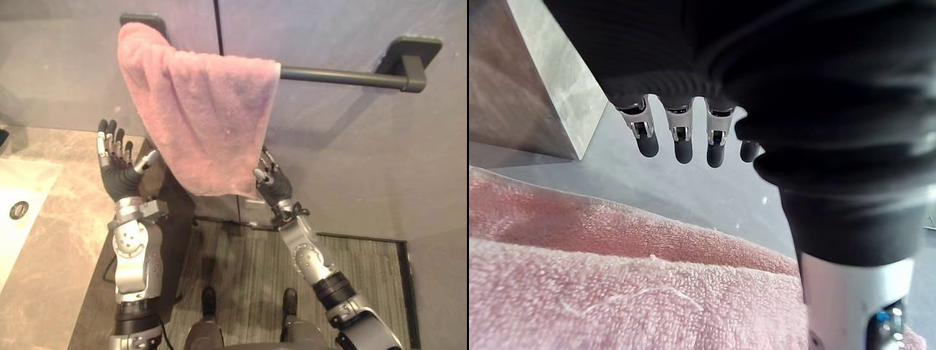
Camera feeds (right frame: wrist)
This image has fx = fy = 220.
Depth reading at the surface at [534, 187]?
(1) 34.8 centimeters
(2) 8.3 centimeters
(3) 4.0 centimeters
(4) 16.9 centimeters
(4)
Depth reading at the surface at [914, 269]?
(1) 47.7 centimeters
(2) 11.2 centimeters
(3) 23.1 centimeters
(3)
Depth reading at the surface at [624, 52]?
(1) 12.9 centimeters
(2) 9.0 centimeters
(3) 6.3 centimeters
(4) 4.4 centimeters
(3)
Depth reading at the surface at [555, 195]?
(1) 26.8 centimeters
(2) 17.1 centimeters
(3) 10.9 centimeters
(2)
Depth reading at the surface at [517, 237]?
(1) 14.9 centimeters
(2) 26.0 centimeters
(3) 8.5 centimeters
(1)
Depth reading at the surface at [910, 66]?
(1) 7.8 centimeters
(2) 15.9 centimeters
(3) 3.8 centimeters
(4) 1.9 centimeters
(3)
